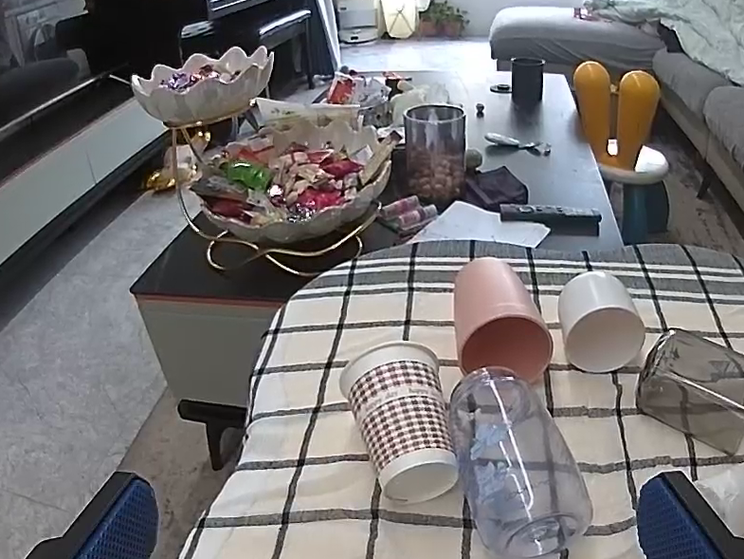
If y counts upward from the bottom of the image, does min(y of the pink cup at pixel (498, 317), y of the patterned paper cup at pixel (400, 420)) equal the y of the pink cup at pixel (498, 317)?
No.
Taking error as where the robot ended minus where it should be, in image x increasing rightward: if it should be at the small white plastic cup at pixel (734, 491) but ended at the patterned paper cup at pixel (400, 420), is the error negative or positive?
Negative.
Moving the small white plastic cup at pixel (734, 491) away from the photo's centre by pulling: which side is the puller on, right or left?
Right.
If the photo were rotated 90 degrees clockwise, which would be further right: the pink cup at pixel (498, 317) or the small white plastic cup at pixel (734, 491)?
The pink cup.
